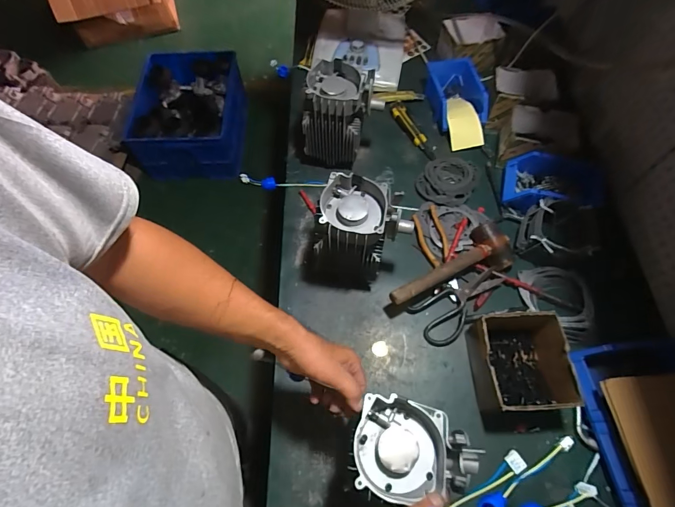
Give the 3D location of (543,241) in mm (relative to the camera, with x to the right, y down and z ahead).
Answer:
(394, -24, 710)

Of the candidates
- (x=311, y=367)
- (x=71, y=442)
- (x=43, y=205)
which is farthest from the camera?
(x=311, y=367)

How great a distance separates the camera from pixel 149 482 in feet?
0.777

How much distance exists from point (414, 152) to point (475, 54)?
332mm

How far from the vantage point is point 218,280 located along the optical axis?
428 mm

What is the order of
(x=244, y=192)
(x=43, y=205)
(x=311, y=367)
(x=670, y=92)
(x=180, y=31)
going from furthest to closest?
(x=180, y=31)
(x=244, y=192)
(x=670, y=92)
(x=311, y=367)
(x=43, y=205)

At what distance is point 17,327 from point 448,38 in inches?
41.97

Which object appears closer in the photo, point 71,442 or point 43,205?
point 71,442

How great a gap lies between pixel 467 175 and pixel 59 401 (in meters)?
0.857

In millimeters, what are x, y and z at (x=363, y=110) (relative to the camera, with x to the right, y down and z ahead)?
(53, -296, 766)

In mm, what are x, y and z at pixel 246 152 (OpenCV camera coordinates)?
(-430, -475, 1748)

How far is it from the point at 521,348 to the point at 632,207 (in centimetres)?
38.4

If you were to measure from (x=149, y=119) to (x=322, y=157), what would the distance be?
1.042 metres

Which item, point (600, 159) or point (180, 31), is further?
point (180, 31)

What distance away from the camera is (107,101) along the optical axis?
167.0 centimetres

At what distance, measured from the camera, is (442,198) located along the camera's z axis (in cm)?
83.4

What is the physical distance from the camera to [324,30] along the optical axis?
3.546ft

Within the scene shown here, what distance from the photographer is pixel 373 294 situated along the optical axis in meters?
0.755

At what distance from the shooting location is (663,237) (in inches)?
27.85

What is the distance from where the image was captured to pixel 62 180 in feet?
0.887

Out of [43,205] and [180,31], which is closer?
[43,205]

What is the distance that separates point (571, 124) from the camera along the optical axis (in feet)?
2.767

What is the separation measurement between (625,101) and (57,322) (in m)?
1.020
